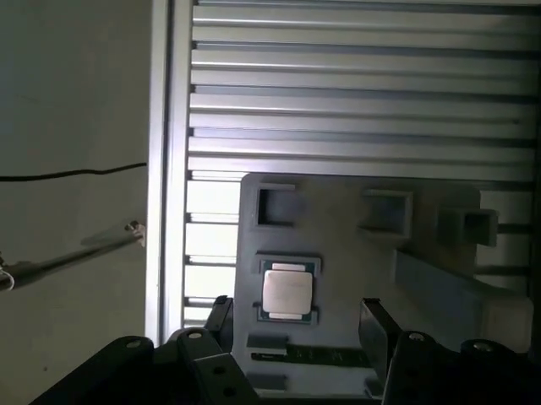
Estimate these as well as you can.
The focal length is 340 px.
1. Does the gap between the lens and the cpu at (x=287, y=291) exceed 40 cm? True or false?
false
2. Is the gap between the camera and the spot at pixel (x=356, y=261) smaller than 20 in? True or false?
true
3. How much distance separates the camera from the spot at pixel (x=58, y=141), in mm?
Somewhere near 1122 mm.
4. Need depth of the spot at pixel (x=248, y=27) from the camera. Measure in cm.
Looks like 30.3 cm.
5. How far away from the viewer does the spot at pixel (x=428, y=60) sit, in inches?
Estimated at 11.8 in.
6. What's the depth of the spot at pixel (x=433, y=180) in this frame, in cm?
The depth is 30.5 cm.
